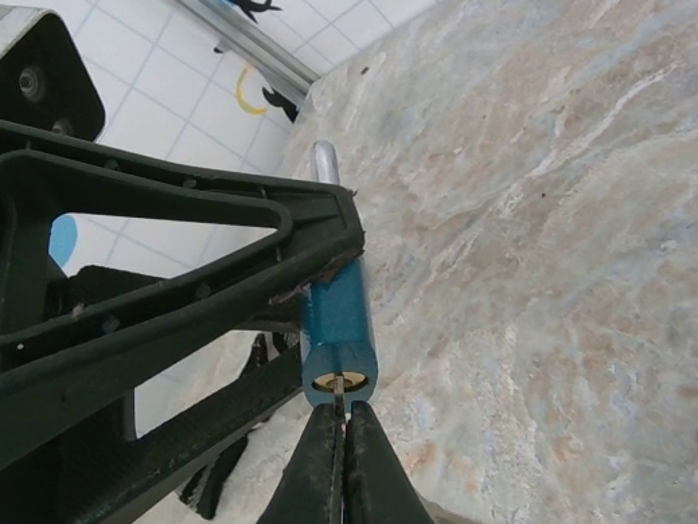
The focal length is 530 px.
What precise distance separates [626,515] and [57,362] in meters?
0.21

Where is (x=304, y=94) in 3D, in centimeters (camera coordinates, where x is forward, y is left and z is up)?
(78.9, 6.8, 25.5)

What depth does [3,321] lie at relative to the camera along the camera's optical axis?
81 mm

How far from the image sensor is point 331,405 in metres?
0.09

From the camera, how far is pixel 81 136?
15.9 centimetres

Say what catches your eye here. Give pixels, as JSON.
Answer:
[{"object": "key", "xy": [340, 398]}]

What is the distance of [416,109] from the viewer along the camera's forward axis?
0.47 m

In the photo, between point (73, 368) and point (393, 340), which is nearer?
point (73, 368)

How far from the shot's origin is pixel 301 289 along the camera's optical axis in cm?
10.2

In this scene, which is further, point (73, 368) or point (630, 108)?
point (630, 108)

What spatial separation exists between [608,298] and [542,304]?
0.03 m

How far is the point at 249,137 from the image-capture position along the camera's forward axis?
74.7cm

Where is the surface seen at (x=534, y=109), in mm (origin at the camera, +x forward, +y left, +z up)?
(348, -123, 102)

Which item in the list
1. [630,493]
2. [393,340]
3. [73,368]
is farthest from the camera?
[393,340]

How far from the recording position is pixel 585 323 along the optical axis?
25.2cm

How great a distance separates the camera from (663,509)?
19.6cm

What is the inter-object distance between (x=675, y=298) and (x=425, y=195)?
0.670 ft

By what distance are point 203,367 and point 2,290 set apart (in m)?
0.52
